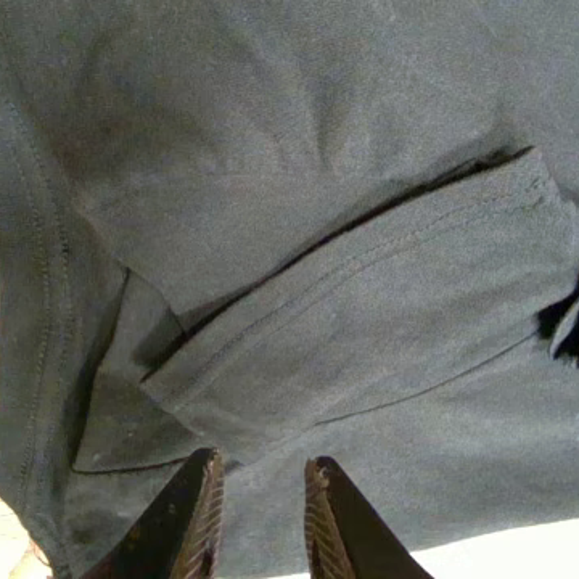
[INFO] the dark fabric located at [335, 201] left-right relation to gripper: Right
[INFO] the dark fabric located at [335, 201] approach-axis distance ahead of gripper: 4.6 inches
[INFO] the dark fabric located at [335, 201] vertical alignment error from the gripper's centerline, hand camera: Up 0.6 inches
